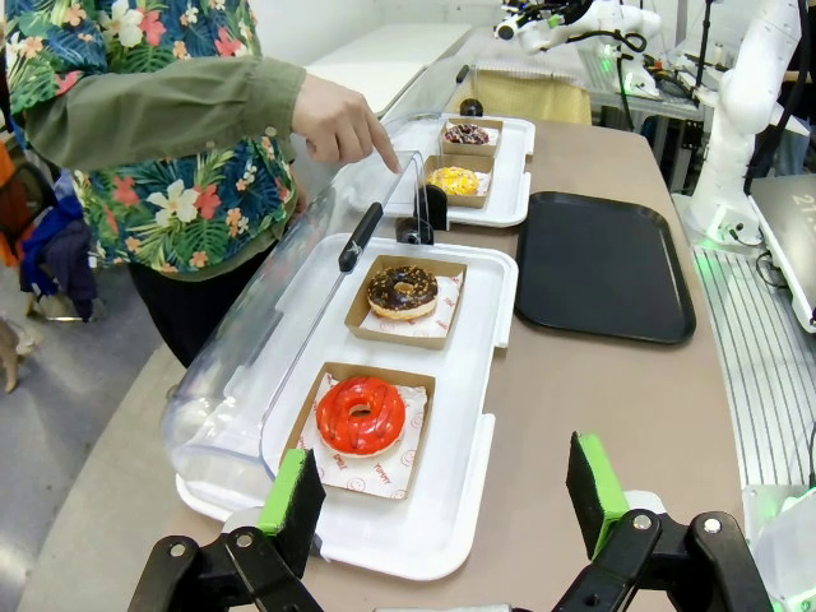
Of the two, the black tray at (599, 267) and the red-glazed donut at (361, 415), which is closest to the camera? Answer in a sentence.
In the depth comparison of the black tray at (599, 267) and the red-glazed donut at (361, 415), the closer one is the red-glazed donut.
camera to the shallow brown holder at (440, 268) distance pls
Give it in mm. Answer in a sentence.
In camera coordinates, the shallow brown holder at (440, 268) has a depth of 643 millimeters.
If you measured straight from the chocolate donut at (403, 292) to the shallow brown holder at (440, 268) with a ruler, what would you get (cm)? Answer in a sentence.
From the chocolate donut at (403, 292) to the shallow brown holder at (440, 268) it is 8 centimeters.
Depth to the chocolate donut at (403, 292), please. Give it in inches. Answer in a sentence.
The estimated depth of the chocolate donut at (403, 292) from the camera is 24 inches.
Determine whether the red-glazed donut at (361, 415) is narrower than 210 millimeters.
Yes.
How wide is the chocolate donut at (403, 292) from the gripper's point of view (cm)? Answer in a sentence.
The span of the chocolate donut at (403, 292) from edge to edge is 9 centimeters.
